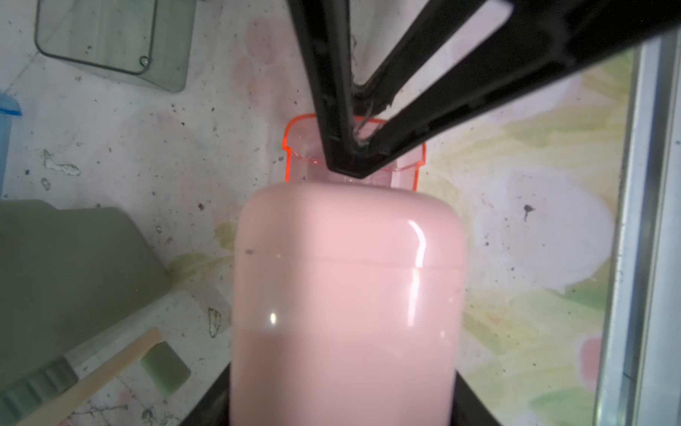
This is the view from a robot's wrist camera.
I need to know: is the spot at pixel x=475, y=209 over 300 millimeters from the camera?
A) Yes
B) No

B

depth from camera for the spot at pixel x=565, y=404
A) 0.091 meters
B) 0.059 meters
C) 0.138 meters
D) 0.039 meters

C

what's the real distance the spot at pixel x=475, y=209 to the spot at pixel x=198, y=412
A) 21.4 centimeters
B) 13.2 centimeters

B

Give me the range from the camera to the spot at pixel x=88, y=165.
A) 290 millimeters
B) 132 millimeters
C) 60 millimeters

B

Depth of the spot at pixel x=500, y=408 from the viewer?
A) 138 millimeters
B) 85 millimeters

A

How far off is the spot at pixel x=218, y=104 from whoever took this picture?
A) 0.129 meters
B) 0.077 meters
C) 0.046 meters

A

